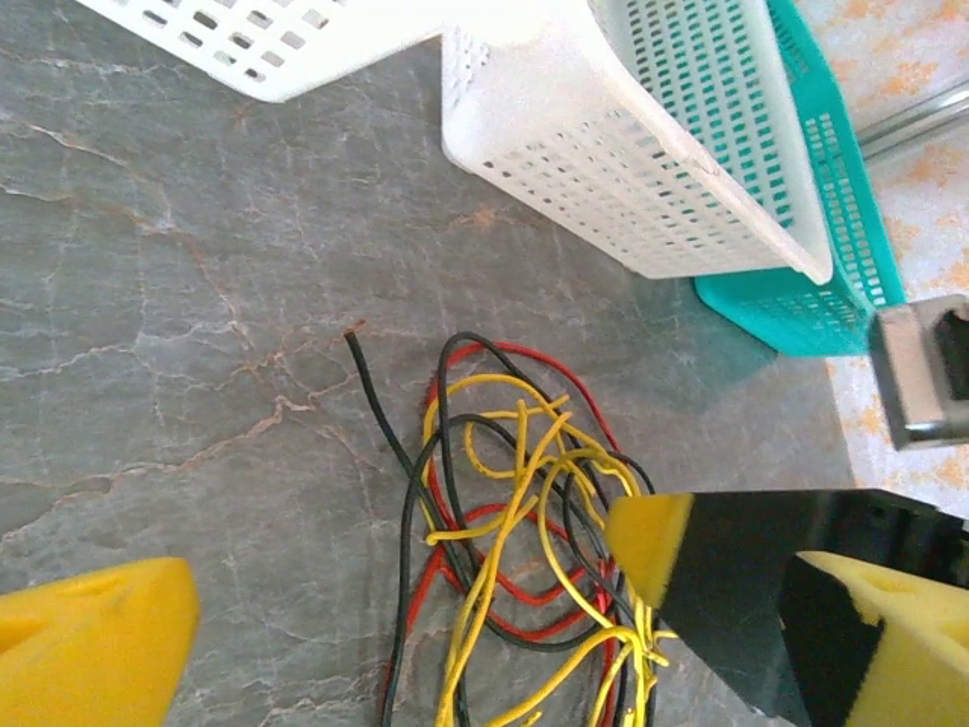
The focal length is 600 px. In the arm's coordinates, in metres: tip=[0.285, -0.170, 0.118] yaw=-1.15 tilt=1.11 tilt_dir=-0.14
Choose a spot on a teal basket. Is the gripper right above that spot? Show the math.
Teal basket: at (798, 317)
Spot straight below the gripper: (202, 602)
Offset right in the picture ≈ 0.389 m
Offset up in the picture ≈ 0.208 m
Picture right, in the arm's axes = (cos(yaw), sin(yaw)) = (cos(-1.15), sin(-1.15)) = (0.408, -0.913)
Picture up, in the arm's axes = (-sin(yaw), cos(yaw)) = (0.913, 0.408)
Move = offset right * picture right + offset up * picture up = 0.389 * (0.408, -0.913) + 0.208 * (0.913, 0.408) = (0.349, -0.270) m
New position = tip + move = (0.285, -0.170) + (0.349, -0.270) = (0.634, -0.440) m
Length of the move = sqrt(0.349^2 + (-0.270)^2) = 0.441 m
Lined up (within 0.02 m)? 0.441 >= 0.02, so no
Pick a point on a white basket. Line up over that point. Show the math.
White basket: at (570, 129)
Spot straight below the gripper: (202, 602)
Offset right in the picture ≈ 0.084 m
Offset up in the picture ≈ 0.177 m
Picture right, in the arm's axes = (cos(yaw), sin(yaw)) = (cos(-1.15), sin(-1.15)) = (0.408, -0.913)
Picture up, in the arm's axes = (-sin(yaw), cos(yaw)) = (0.913, 0.408)
Move = offset right * picture right + offset up * picture up = 0.084 * (0.408, -0.913) + 0.177 * (0.913, 0.408) = (0.196, -0.004) m
New position = tip + move = (0.285, -0.170) + (0.196, -0.004) = (0.481, -0.174) m
Length of the move = sqrt(0.196^2 + (-0.004)^2) = 0.196 m
Lined up before moving (within 0.02 m)? 0.196 >= 0.02, so no
